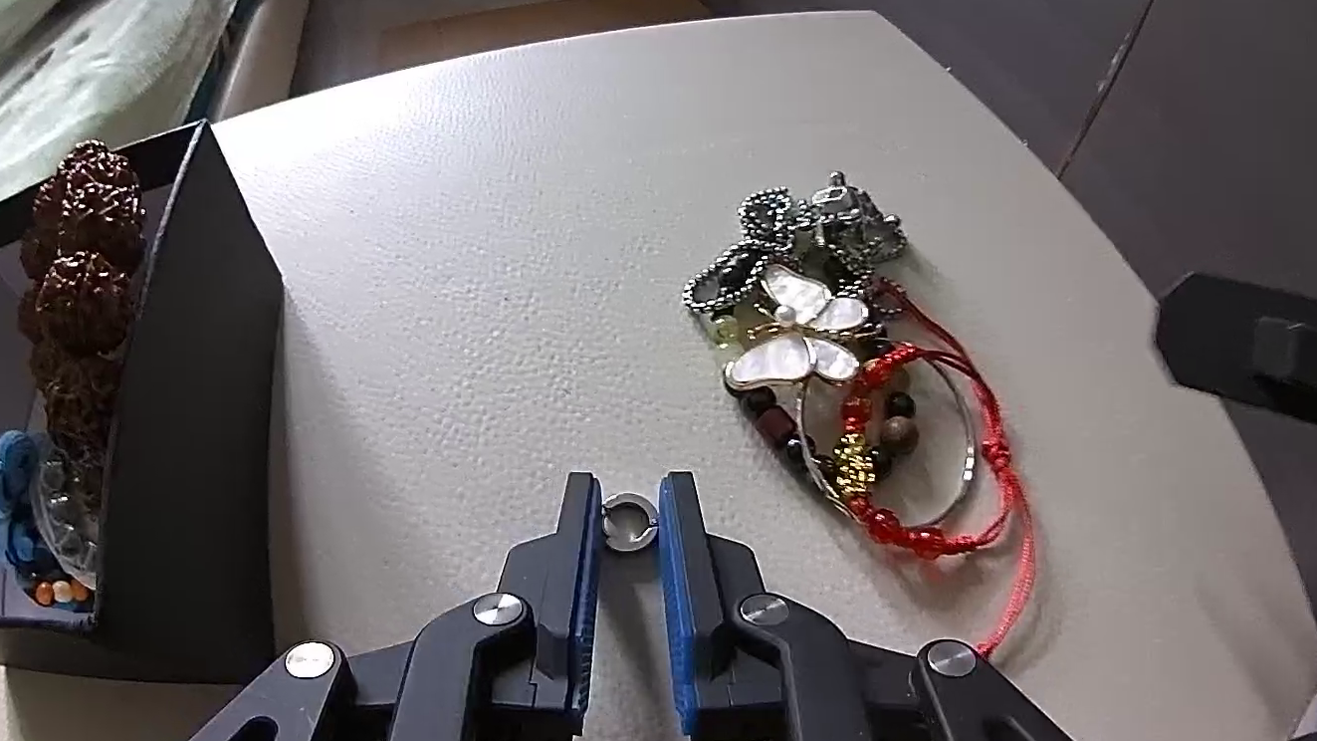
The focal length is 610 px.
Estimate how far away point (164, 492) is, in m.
0.079
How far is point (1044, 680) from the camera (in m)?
0.098
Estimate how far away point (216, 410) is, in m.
0.105
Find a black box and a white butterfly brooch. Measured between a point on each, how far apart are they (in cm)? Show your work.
Black box: pixel (185, 581), depth: about 7.8 cm
White butterfly brooch: pixel (810, 311), depth: about 14.6 cm
Offset across the image: about 12.9 cm
Depth offset = 14.6 - 7.8 = 6.8 cm
Distance = sqrt(offset across the image^2 + depth offset^2) = sqrt(12.9^2 + 6.8^2) = 14.6 cm
